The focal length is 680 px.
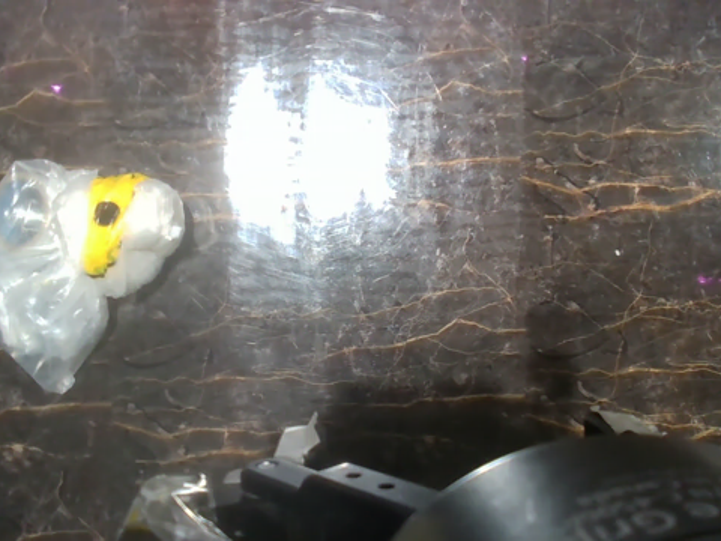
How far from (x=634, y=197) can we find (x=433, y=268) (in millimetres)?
131

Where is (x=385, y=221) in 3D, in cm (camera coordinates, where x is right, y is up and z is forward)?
(1.5, 3.0, 42.3)

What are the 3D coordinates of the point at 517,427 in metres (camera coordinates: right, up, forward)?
(0.098, -0.098, 0.429)

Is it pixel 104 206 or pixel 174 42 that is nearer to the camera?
pixel 104 206

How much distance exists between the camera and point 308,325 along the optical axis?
0.423 metres

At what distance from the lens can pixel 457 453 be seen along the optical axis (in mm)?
428

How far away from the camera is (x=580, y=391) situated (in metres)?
0.430

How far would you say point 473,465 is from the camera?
429mm

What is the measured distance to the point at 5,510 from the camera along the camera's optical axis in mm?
421

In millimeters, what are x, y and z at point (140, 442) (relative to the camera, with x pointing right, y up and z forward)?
(-138, -108, 422)

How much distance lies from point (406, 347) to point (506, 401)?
71mm

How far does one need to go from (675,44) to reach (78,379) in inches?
16.64

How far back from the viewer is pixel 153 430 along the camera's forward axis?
422 mm

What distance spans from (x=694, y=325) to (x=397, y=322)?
18.3cm

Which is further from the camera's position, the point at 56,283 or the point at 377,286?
the point at 377,286

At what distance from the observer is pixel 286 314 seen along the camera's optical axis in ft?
1.385

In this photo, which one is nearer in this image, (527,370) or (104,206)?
(104,206)

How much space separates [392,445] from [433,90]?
0.222 metres

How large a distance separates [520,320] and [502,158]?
0.101 m

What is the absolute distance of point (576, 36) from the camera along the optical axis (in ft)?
1.396

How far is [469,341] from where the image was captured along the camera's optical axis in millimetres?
426
